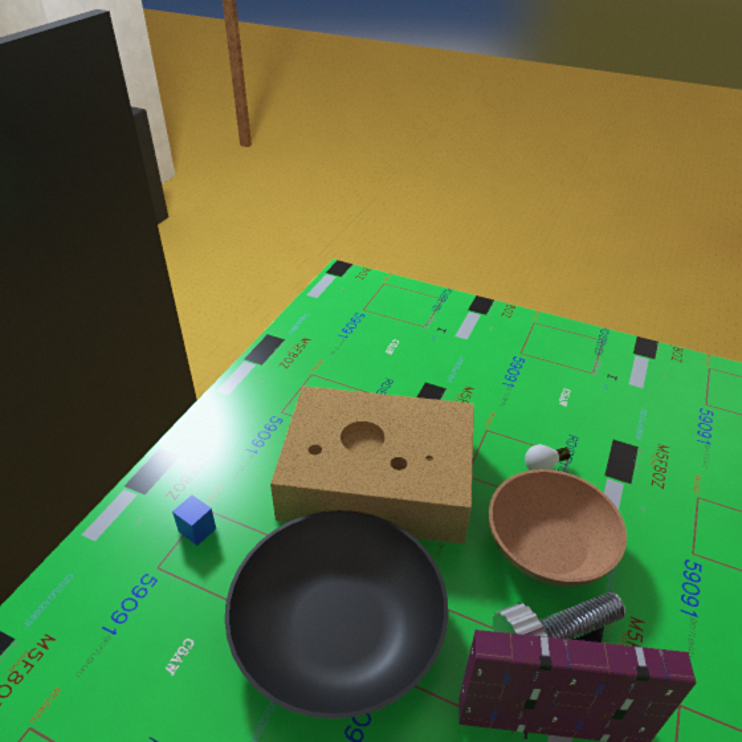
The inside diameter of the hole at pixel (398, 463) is 1.4 centimetres.
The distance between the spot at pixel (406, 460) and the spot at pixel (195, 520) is 17.5 centimetres.
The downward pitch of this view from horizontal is 41°.
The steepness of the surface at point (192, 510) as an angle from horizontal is 0°.
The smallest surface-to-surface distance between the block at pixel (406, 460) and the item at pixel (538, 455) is 5.0 centimetres.
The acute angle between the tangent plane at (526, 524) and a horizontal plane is 1°.
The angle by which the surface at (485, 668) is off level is 90°.
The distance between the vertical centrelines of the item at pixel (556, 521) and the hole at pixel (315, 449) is 20.2 centimetres.
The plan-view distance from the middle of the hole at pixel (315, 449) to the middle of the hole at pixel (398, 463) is 7.1 centimetres.
